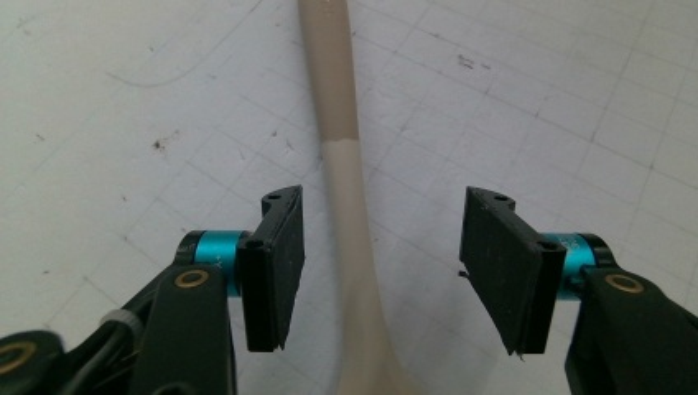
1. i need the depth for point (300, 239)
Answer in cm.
I'd say 9.6cm.
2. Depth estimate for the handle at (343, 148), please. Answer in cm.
The depth is 15.3cm.
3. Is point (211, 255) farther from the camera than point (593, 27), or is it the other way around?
Point (593, 27) is farther.
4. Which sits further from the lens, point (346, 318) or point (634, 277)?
Point (346, 318), I'd say.
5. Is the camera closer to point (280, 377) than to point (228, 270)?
no
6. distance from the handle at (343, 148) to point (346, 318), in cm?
Around 6.9cm, point to point.
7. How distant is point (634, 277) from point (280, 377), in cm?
~10.6cm
